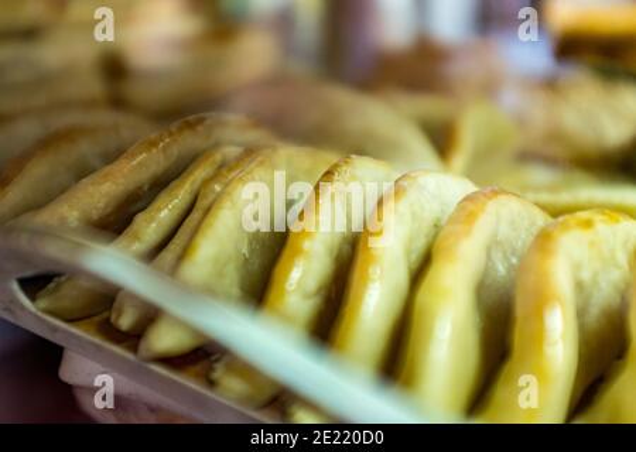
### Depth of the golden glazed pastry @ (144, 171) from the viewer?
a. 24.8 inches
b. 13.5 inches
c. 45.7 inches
a

